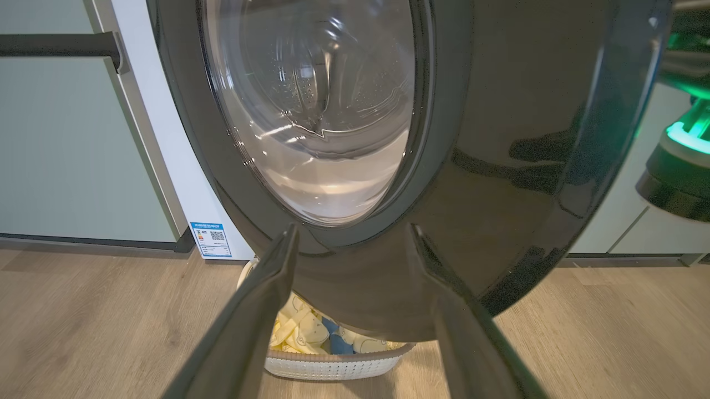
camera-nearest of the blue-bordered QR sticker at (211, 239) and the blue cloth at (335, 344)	The blue cloth.
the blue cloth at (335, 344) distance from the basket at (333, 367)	7.5 centimeters.
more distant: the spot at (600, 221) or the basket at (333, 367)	The spot at (600, 221).
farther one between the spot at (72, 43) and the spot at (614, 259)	The spot at (614, 259).
